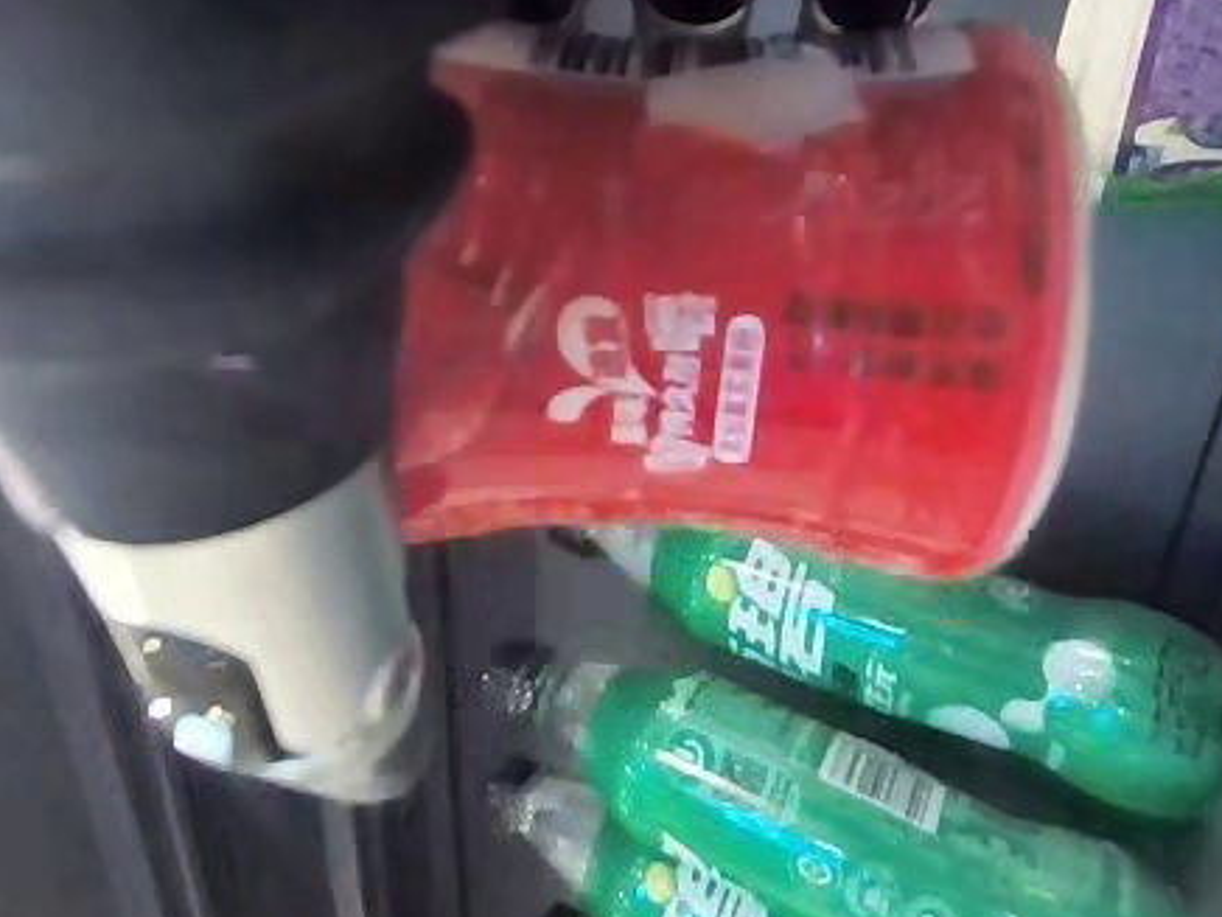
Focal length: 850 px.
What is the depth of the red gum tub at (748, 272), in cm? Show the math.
True size ≈ 4.9 cm
Endpoints: (731, 529), (763, 59)
Apparent size = √((763 - 731)² + (529 - 59)²) = 471 px
Depth = focal length × true size / apparent size = 850 × 4.9 / 471 = 8.8 cm
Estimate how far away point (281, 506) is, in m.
0.062
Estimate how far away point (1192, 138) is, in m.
0.187
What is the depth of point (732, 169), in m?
0.083
